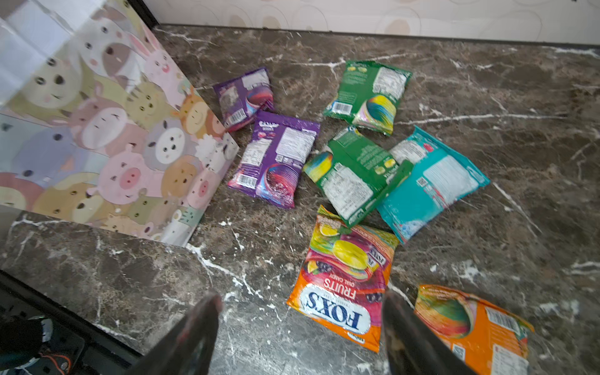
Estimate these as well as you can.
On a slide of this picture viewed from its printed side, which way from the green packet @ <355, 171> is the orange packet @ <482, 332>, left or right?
right
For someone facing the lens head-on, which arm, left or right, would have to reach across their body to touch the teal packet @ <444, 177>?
right
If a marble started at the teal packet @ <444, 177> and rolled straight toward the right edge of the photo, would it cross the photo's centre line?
no
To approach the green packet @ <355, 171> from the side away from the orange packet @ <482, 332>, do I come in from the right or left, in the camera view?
left
